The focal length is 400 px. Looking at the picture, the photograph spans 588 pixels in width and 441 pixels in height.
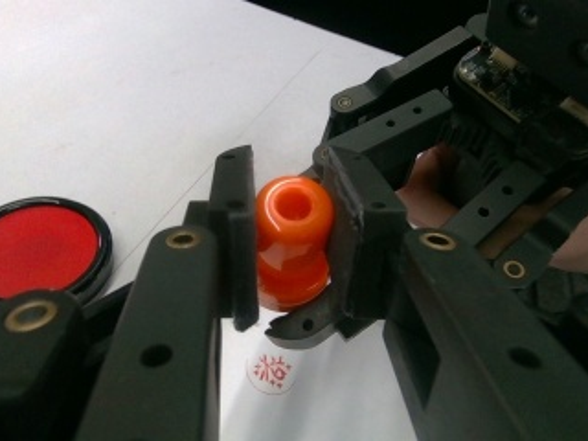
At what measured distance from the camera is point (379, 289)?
0.091m

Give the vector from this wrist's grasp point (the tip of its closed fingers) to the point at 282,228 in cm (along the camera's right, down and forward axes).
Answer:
(0.1, 0.7, -1.0)

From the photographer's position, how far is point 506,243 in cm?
11.8

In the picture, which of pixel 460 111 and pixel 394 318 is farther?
pixel 460 111

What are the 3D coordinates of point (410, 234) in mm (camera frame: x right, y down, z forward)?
(23, 3, 82)

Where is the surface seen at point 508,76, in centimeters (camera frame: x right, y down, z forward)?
(6.6, -4.5, 12.8)

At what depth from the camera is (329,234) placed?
0.335 ft

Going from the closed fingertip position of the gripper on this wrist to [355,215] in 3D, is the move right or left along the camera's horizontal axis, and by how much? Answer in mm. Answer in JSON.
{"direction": "right", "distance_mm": 17}

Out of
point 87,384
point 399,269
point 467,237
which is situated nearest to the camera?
point 87,384

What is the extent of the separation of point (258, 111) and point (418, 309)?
27.2 cm

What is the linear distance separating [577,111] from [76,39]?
1.190 feet

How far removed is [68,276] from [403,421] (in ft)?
0.539

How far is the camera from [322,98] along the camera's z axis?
0.355 meters

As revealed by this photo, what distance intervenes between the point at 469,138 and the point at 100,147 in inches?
8.51

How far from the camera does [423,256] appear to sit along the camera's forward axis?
7.5cm

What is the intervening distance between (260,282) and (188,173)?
162 millimetres

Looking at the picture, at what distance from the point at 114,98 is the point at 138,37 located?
101 millimetres

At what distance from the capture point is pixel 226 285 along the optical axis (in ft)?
0.279

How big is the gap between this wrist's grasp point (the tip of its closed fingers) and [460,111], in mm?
75

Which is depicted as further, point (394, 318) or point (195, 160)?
point (195, 160)

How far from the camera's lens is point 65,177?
22.6cm

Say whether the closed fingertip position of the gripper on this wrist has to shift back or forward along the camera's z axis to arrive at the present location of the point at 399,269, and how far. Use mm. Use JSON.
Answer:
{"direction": "back", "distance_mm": 26}

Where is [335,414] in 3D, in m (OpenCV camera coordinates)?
(0.018, 0.085, 0.176)

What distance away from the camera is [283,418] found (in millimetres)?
169

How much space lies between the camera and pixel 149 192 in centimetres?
23.5

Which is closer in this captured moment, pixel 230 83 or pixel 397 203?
pixel 397 203

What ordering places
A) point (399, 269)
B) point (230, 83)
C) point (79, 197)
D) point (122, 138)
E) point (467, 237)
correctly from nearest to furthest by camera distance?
point (399, 269)
point (467, 237)
point (79, 197)
point (122, 138)
point (230, 83)
